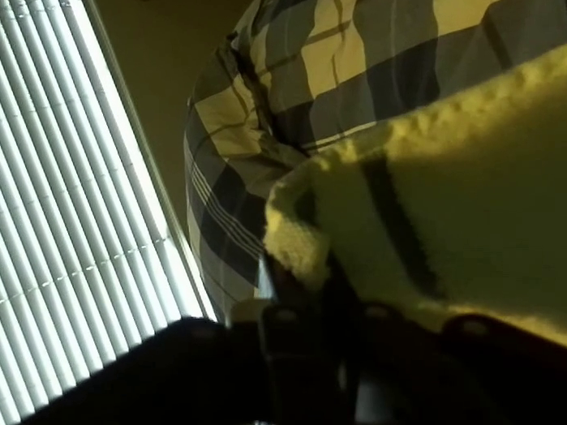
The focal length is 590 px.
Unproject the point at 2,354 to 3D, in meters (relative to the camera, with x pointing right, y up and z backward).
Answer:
(-0.783, -0.399, -1.570)

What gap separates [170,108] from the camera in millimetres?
1757

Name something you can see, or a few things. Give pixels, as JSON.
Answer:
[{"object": "towel", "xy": [524, 222]}]

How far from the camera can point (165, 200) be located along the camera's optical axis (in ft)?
5.722

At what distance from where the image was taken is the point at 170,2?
1763 mm

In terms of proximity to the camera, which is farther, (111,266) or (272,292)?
(111,266)

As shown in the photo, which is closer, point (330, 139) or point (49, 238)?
point (330, 139)

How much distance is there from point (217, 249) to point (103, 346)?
831 millimetres

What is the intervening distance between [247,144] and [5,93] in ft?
3.230

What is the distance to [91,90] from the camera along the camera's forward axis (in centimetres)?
166.8

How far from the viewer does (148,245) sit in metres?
1.722

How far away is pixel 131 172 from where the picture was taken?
1.708 meters

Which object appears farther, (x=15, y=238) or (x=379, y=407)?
(x=15, y=238)

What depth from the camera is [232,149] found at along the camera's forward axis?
960mm

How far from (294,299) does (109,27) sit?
5.698 feet

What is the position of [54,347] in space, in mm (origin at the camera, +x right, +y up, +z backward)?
(-649, -386, -1621)

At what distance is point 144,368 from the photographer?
10.4cm

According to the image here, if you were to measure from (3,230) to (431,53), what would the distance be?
136.4cm
